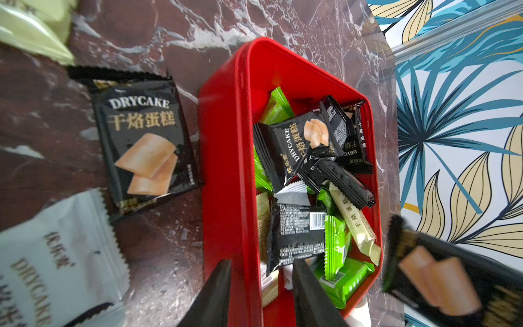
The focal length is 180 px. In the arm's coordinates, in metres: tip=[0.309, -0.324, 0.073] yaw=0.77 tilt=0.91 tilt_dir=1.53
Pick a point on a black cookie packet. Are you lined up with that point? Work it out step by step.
Black cookie packet: at (297, 232)
Going straight down, the gripper lands at: (260, 266)
Offset right in the picture ~ 0.063 m
Offset up in the picture ~ 0.002 m
Picture right, in the arm's axes = (cos(yaw), sin(yaw)) = (cos(0.77), sin(0.77)) = (0.718, 0.696)
Picture up, in the arm's axes = (-sin(yaw), cos(yaw)) = (-0.696, 0.718)
Move = offset right * picture right + offset up * picture up = 0.063 * (0.718, 0.696) + 0.002 * (-0.696, 0.718) = (0.044, 0.045) m
New position = tip + move = (0.309, -0.324) + (0.044, 0.045) = (0.353, -0.279) m
Distance to move = sqrt(0.044**2 + 0.045**2) = 0.063 m
Lined up (within 0.02 m)? 0.063 >= 0.02, so no
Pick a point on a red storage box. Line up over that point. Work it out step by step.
Red storage box: at (264, 66)
Going straight down, the gripper lands at: (260, 266)
Offset right in the picture ~ 0.019 m
Offset up in the picture ~ 0.118 m
Picture right, in the arm's axes = (cos(yaw), sin(yaw)) = (cos(0.77), sin(0.77)) = (0.718, 0.696)
Picture up, in the arm's axes = (-sin(yaw), cos(yaw)) = (-0.696, 0.718)
Move = offset right * picture right + offset up * picture up = 0.019 * (0.718, 0.696) + 0.118 * (-0.696, 0.718) = (-0.068, 0.098) m
New position = tip + move = (0.309, -0.324) + (-0.068, 0.098) = (0.241, -0.226) m
Distance to move = sqrt((-0.068)**2 + 0.098**2) = 0.119 m
Already lined up (within 0.02 m)? 0.119 >= 0.02, so no
